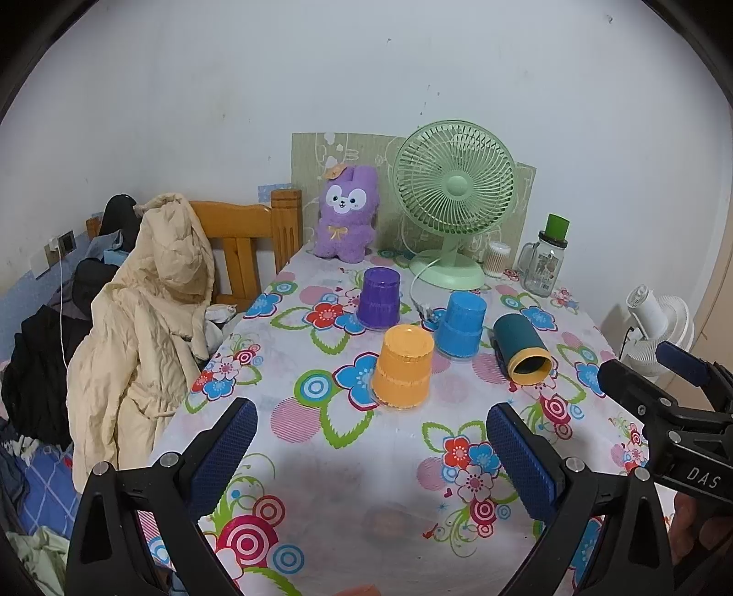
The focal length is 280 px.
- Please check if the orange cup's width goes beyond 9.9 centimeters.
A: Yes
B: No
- B
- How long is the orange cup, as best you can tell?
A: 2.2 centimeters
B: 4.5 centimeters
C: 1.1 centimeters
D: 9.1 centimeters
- D
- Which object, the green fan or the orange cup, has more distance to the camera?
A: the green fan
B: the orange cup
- A
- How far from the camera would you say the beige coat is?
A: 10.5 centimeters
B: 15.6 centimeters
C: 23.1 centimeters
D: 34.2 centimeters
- D
